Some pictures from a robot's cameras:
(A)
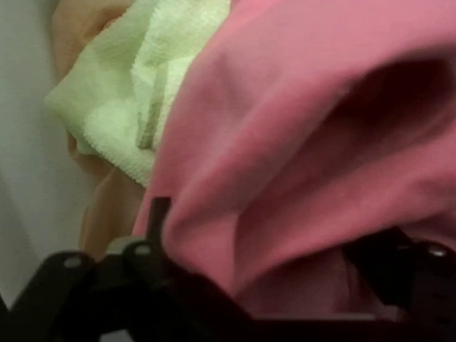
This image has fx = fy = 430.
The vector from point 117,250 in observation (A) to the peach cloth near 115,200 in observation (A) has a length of thirteen centimetres.
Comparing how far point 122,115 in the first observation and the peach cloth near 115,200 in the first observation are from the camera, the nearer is point 122,115 in the first observation.
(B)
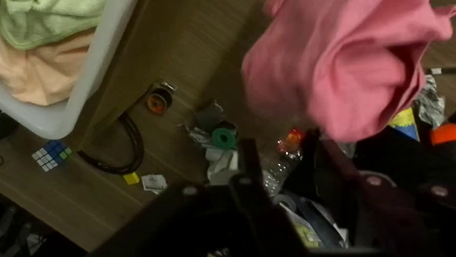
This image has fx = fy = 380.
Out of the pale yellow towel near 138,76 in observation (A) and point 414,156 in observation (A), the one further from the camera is the pale yellow towel near 138,76 in observation (A).
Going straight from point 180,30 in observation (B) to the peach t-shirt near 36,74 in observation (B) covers thirty-one centimetres.
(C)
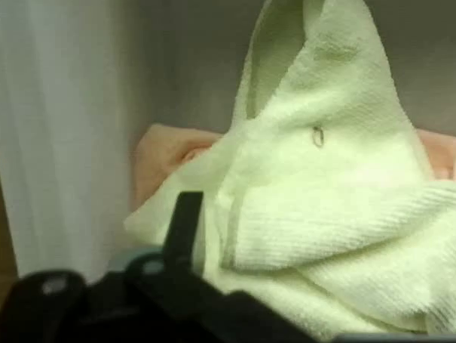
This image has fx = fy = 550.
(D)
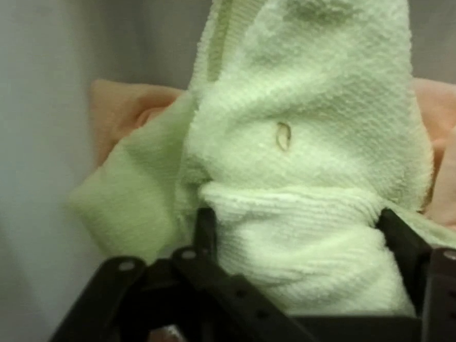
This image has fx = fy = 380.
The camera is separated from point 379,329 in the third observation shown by twenty-four centimetres.
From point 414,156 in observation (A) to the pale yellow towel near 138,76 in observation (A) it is twelve centimetres.
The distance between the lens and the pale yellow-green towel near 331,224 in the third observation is twenty-five centimetres.
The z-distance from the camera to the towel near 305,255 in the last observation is thirteen centimetres.
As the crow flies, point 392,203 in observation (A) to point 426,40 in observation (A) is five centimetres.
